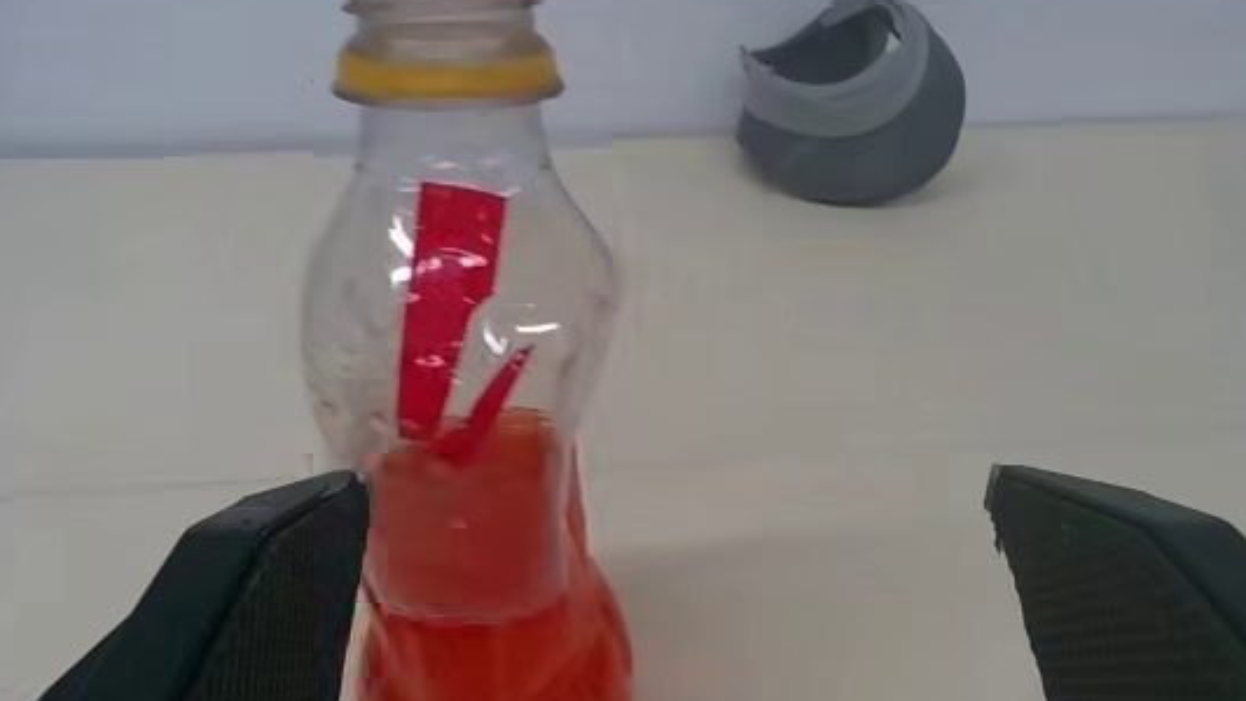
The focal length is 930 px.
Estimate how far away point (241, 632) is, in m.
0.07
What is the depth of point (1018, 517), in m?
0.10
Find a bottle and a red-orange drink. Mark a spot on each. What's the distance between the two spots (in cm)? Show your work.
Bottle: at (459, 309), depth ≈ 13.5 cm
Red-orange drink: at (496, 697), depth ≈ 16.3 cm
Gap in the image plane ≈ 6.5 cm
Depth gap = 16.3 − 13.5 = 2.8 cm
Distance = √(gap in the image plane² + depth gap²) = √(6.5² + 2.8²) = 7.1 cm
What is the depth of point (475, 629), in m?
0.16
